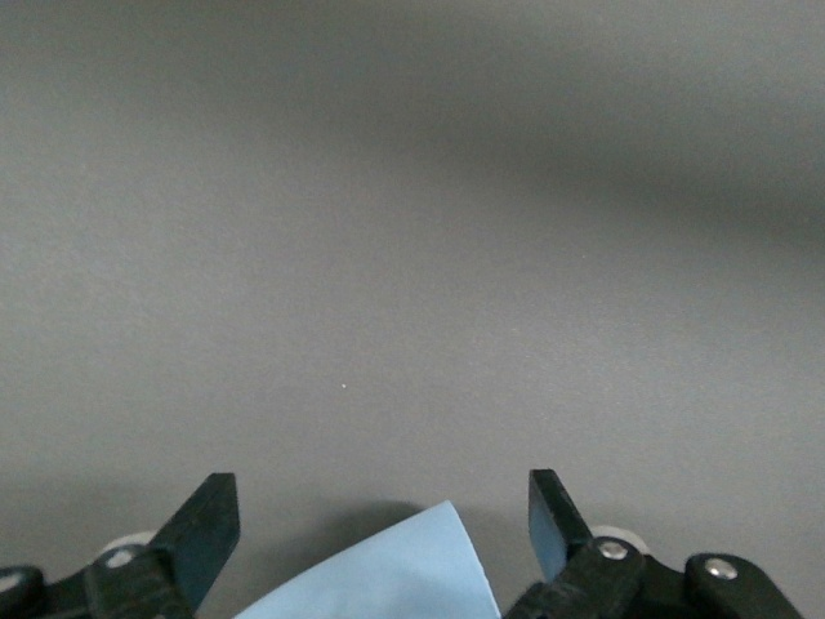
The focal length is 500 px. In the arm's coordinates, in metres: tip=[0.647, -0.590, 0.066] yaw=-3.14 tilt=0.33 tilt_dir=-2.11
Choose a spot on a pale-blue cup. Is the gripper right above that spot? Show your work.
Pale-blue cup: pixel (388, 583)
Where the gripper would land: (368, 478)
Error right in the picture ≈ 0.003 m
Error up in the picture ≈ -0.029 m
Picture right, in the arm's axes = (cos(yaw), sin(yaw)) = (cos(-3.14), sin(-3.14)) = (-1.000, -0.002)
Picture up, in the arm's axes = (-sin(yaw), cos(yaw)) = (0.002, -1.000)
Move = error right · picture right + error up · picture up = 0.003 · (-1.000, -0.002) + (-0.029) · (0.002, -1.000) = (-0.003, 0.029) m
New position = tip + move = (0.647, -0.590) + (-0.003, 0.029) = (0.644, -0.561) m
Distance to move = √((-0.003)² + 0.029²) = 0.029 m
Lined up (within 0.02 m)? 0.029 ≥ 0.02, so no
